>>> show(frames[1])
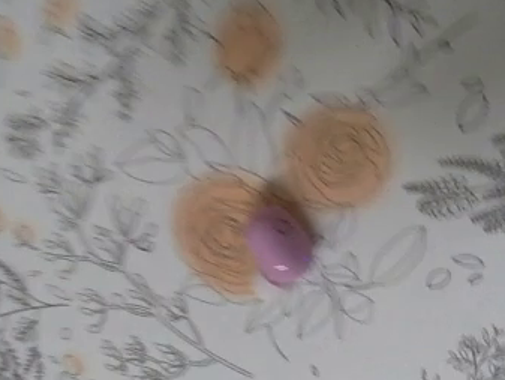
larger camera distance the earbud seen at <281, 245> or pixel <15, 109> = Pixel <15, 109>.
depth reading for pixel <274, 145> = 16.2 cm.
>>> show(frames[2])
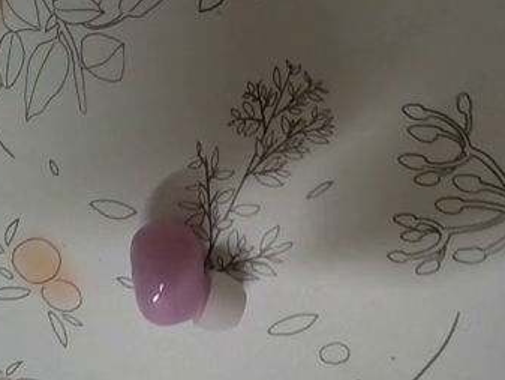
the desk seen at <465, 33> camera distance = 10.0 cm.
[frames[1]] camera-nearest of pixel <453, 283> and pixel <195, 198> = Pixel <453, 283>.
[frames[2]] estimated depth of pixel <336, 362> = 12.7 cm.
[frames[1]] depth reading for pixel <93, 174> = 19.4 cm.
